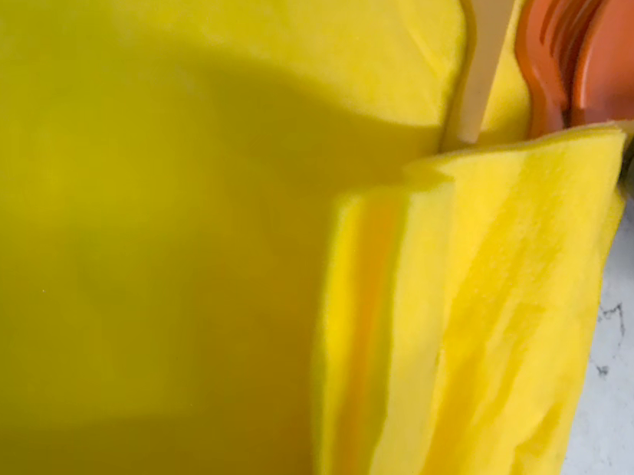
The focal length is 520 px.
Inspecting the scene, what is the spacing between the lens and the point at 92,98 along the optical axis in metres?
0.072

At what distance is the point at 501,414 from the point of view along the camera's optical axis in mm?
95

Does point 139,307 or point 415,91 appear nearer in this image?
point 139,307

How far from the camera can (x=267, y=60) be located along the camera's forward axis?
0.082 metres

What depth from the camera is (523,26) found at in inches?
4.41

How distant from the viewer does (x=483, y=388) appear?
0.312 ft

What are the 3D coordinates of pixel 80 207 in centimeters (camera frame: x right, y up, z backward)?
(-2.8, 0.3, -7.1)

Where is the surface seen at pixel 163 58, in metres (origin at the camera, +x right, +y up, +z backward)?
(-0.019, 0.021, -0.075)

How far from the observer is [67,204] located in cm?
7.0

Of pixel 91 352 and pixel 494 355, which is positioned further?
pixel 494 355

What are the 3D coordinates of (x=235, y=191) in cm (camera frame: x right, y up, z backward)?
(-1.1, 0.6, -7.9)

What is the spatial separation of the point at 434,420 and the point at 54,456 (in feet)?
0.195

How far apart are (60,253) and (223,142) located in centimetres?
2.4

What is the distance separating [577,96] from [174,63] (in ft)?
0.297

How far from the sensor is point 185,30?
3.02 inches

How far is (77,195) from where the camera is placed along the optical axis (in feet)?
0.231

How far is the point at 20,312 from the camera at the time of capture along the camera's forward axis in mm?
68

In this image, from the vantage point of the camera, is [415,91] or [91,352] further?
[415,91]
